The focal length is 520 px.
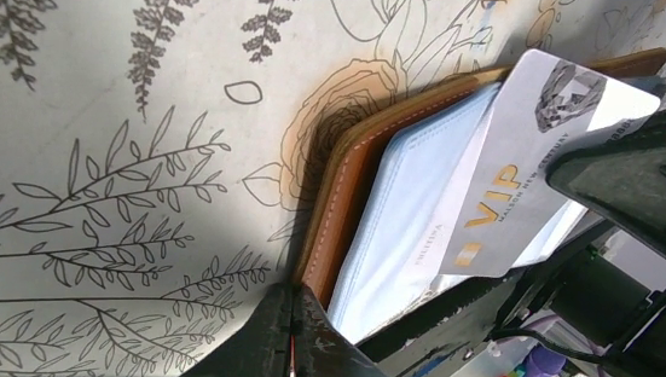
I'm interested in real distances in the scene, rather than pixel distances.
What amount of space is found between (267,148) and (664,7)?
21.3 cm

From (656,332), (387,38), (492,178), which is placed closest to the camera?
(387,38)

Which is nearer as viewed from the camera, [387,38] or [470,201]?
[387,38]

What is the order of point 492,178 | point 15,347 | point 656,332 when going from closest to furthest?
point 15,347 < point 492,178 < point 656,332

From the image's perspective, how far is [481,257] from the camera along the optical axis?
212 millimetres

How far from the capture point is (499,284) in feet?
1.16

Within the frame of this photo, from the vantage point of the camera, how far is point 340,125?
0.397ft

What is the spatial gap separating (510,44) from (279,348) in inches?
4.45

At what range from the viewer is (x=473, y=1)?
13.0 cm

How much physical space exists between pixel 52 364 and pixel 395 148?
90 mm

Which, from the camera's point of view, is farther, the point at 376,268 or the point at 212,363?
the point at 376,268

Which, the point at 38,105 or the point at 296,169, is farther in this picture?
the point at 296,169

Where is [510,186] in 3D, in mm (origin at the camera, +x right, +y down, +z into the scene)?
(61, 0, 186)

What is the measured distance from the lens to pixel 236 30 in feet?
0.28

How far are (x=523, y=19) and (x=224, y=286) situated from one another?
11.1cm

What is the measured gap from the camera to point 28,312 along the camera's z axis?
88 millimetres

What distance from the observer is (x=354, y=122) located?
12.5 centimetres

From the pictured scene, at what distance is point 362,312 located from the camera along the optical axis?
173 millimetres

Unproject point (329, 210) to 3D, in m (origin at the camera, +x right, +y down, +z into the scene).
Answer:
(-0.001, 0.006, 0.128)

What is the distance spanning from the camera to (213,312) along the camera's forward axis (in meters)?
0.13

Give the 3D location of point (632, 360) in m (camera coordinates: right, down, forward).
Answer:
(0.227, 0.131, 0.398)

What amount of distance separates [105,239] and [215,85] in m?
0.03

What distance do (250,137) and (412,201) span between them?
0.06m
